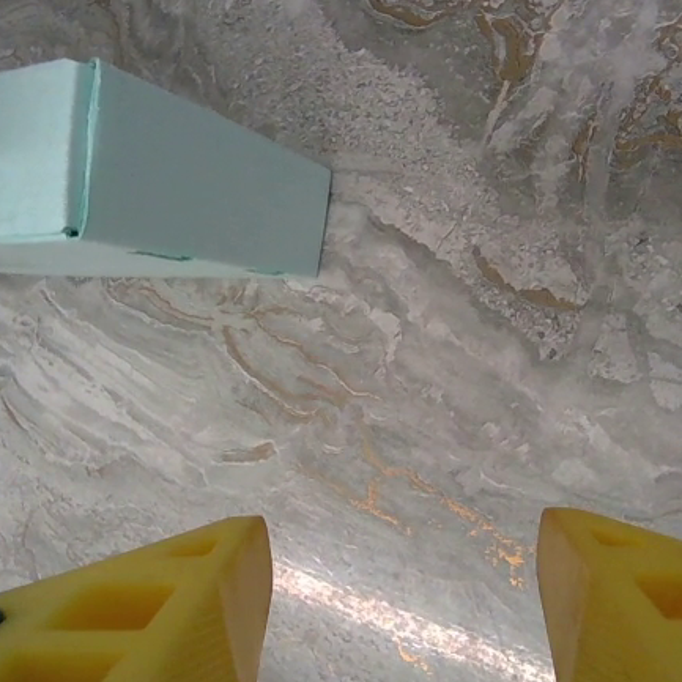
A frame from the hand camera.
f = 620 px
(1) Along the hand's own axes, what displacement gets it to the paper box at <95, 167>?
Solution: 6.8 centimeters to the left, 4.2 centimeters up, 6.8 centimeters forward
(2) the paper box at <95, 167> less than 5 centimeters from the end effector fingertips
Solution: no
